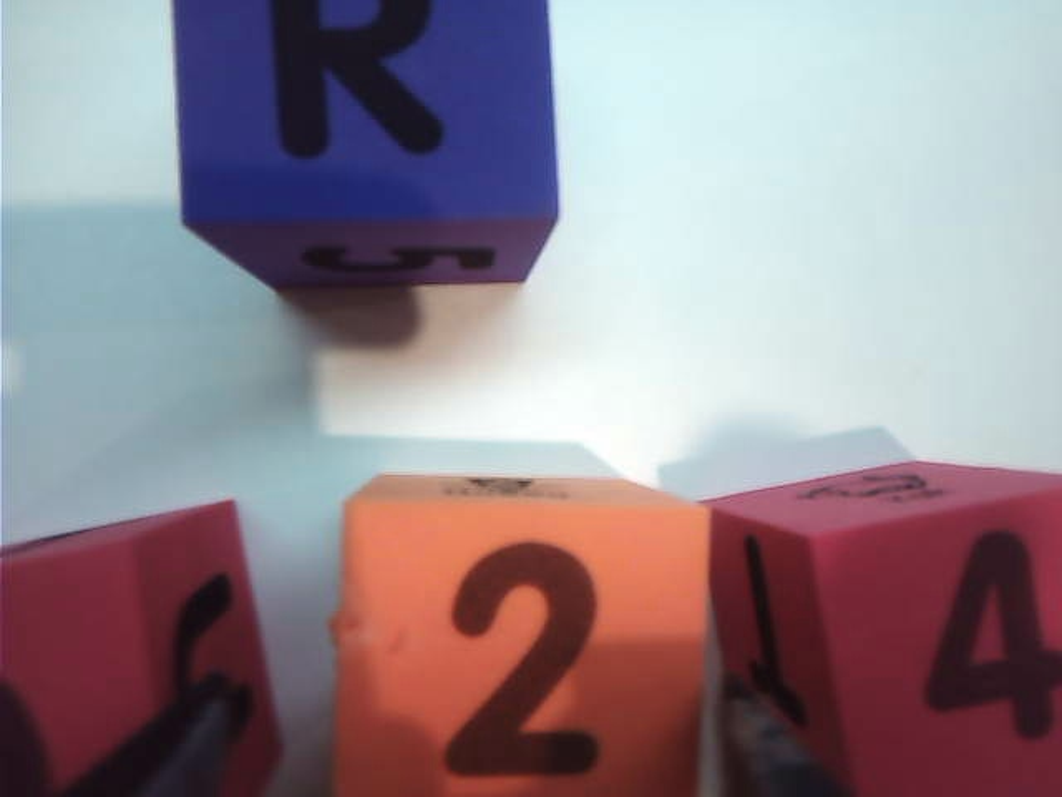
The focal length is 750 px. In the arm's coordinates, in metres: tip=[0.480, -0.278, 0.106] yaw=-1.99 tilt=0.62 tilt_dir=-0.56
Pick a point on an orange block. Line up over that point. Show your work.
Orange block: pixel (521, 623)
Going straight down, the gripper lands at: (471, 687)
Error right in the picture ≈ 0.006 m
Error up in the picture ≈ 0.008 m
Picture right, in the arm's axes = (cos(yaw), sin(yaw)) = (cos(-1.99), sin(-1.99)) = (-0.407, -0.913)
Picture up, in the arm's axes = (-sin(yaw), cos(yaw)) = (0.913, -0.407)
Move = error right × picture right + error up × picture up = 0.006 × (-0.407, -0.913) + 0.008 × (0.913, -0.407) = (0.005, -0.009) m
New position = tip + move = (0.480, -0.278) + (0.005, -0.009) = (0.485, -0.287) m
Length of the move = √(0.005² + (-0.009)²) = 0.010 m
Lined up to begin with (within 0.02 m)? 0.010 < 0.02, so yes
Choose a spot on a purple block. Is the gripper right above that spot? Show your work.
Purple block: pixel (367, 140)
Going straight down, the gripper lands at: (471, 687)
Error right in the picture ≈ -0.017 m
Error up in the picture ≈ 0.072 m
Picture right, in the arm's axes = (cos(yaw), sin(yaw)) = (cos(-1.99), sin(-1.99)) = (-0.407, -0.913)
Picture up, in the arm's axes = (-sin(yaw), cos(yaw)) = (0.913, -0.407)
Move = error right × picture right + error up × picture up = -0.017 × (-0.407, -0.913) + 0.072 × (0.913, -0.407) = (0.073, -0.014) m
New position = tip + move = (0.480, -0.278) + (0.073, -0.014) = (0.553, -0.292) m
Length of the move = √(0.073² + (-0.014)²) = 0.074 m
Lined up (within 0.02 m)? 0.074 ≥ 0.02, so no
